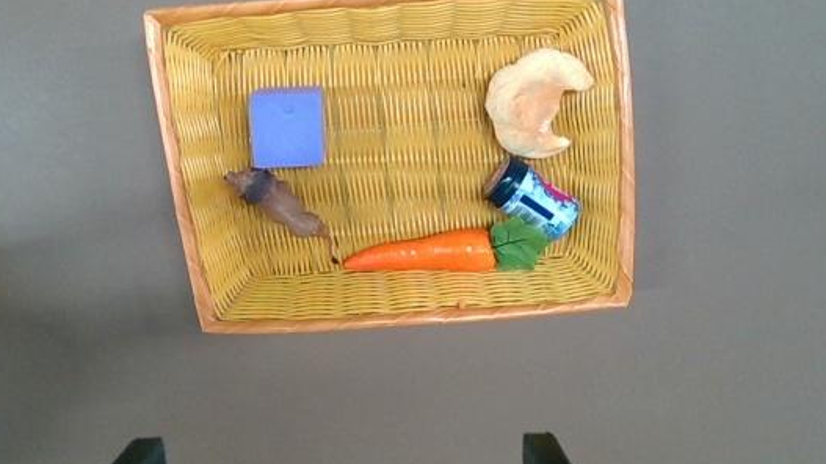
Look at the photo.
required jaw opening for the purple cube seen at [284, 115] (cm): 6.2
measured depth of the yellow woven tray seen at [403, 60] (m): 0.550
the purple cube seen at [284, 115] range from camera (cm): 50.8
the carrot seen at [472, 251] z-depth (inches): 21.8
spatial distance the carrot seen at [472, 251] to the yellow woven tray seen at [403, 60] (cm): 18.5
